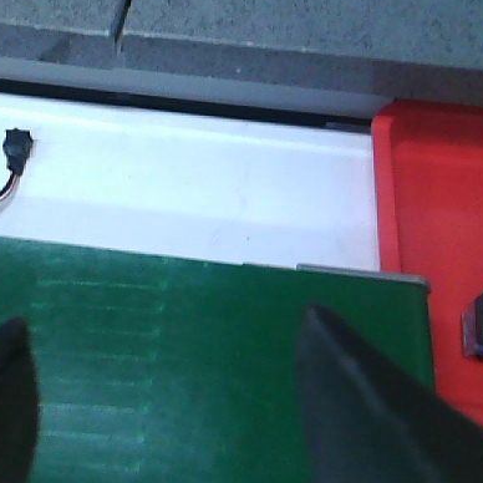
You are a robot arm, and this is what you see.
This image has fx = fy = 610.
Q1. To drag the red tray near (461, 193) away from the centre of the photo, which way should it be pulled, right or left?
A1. right

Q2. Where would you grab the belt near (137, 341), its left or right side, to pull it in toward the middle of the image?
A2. right

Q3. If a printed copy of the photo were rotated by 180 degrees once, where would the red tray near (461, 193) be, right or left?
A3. left

